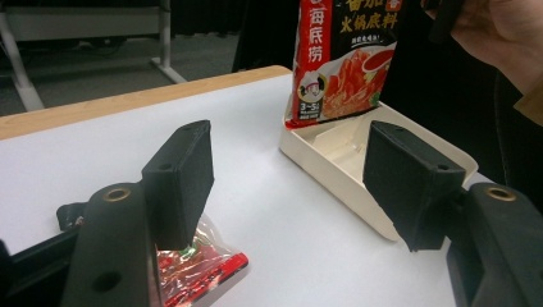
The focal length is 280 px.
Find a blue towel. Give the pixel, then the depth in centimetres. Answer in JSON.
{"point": null, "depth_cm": null}
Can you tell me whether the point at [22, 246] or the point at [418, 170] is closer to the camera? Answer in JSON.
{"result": "point at [418, 170]"}
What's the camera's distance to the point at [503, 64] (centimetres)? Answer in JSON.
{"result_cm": 34}
